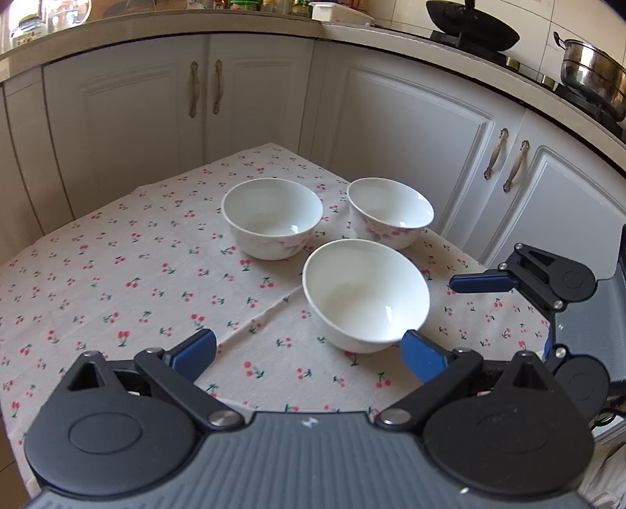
Which one is less deep in the scene, the surface at [198, 65] or the surface at [229, 177]?
A: the surface at [198, 65]
B: the surface at [229, 177]
Answer: B
The surface at [229, 177] from the surface at [363, 190], distance?
A: 20.8 cm
B: 10.7 cm
Answer: A
Depth of the surface at [164, 68] from the viewer?
A: 5.3 cm
B: 46.7 cm
C: 22.5 cm
D: 10.9 cm
Answer: B
